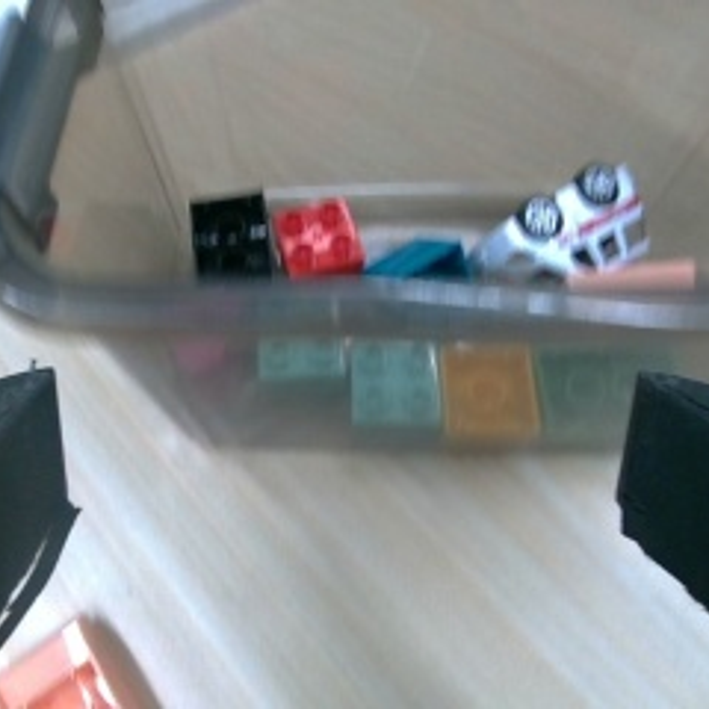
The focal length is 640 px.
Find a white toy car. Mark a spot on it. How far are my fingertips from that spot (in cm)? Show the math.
Where the fingertips would meet: at (333, 391), depth ~ 11.2 cm
White toy car: at (571, 231), depth ~ 23.4 cm
Forward = object depth - fingertip depth = 23.4 - 11.2 = 12.2 cm
Right of the fingertips ~ 9.7 cm
Down from the fingertips ~ -5.1 cm
Total distance = sqrt(forward**2 + right**2 + down**2) = sqrt(12.2**2 + 9.7**2 + (-5.1)**2) = 16.4 cm
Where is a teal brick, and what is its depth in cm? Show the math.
Position in the image: (394, 367)
Opposite edges: (353, 384), (438, 384)
Size in pixels = 438 - 353 = 85 px
Actual size ~ 2.4 cm
Distance from the camera = focal length * actual size / size in pixels = 640 * 2.4 / 85 = 18.1 cm
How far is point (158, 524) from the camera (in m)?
0.237
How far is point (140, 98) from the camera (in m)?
0.240
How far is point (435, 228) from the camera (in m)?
0.290
